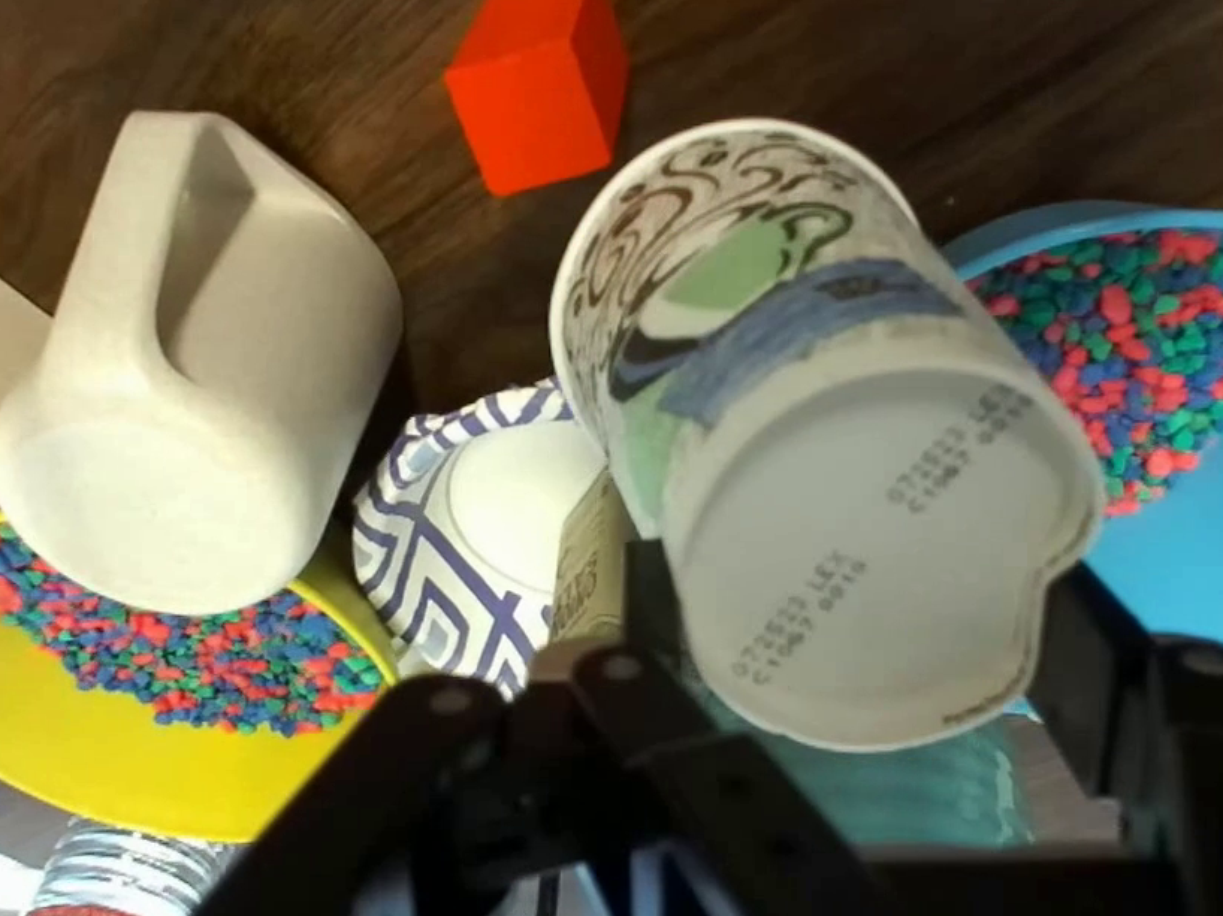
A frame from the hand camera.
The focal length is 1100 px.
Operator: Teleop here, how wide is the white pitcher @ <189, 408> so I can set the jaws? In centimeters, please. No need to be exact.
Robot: 8cm
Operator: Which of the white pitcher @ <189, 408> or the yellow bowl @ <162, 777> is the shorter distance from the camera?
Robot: the white pitcher
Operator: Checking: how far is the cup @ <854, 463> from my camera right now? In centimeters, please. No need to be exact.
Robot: 15cm
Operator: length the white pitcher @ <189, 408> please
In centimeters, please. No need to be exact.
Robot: 12cm
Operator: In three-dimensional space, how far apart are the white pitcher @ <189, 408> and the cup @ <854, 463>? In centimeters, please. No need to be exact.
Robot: 17cm
